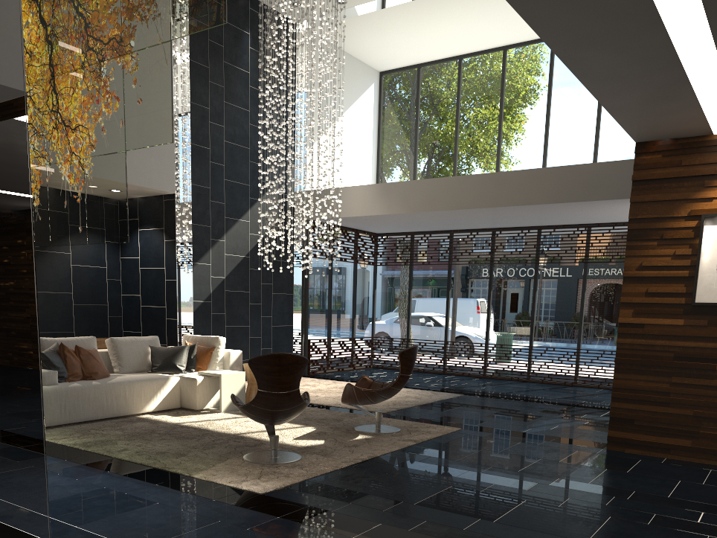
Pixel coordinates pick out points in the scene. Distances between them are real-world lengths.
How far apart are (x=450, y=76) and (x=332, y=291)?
180 inches

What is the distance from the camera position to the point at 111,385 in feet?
22.2

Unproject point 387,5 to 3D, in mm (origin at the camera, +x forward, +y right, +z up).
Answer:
(11209, 448, 3989)

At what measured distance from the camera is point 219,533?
3384mm

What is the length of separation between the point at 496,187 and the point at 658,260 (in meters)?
4.28

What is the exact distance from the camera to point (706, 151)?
579cm

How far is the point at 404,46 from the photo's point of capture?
12779 millimetres

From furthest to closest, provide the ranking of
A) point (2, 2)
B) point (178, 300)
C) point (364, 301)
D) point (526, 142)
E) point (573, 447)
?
point (364, 301), point (526, 142), point (178, 300), point (573, 447), point (2, 2)

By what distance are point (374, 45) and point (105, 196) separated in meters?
9.20

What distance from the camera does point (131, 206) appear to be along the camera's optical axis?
33.2 feet

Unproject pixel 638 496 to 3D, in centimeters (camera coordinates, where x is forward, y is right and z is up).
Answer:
(437, 202, -160)

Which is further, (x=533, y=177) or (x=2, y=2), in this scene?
(x=533, y=177)

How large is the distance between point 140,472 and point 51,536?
1.40 m

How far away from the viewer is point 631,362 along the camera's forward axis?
19.4ft

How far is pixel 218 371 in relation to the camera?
7685 mm

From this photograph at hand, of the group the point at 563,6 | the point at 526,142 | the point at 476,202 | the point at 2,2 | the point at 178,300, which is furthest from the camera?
the point at 526,142

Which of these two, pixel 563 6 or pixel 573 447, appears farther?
pixel 573 447

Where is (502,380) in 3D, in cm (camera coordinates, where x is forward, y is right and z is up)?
(1191, 271, -207)

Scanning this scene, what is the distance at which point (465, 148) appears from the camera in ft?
42.3

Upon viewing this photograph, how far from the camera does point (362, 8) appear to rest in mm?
11340

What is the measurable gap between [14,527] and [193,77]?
7982 millimetres

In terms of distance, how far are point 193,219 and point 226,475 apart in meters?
5.86

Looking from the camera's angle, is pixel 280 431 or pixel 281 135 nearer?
pixel 280 431
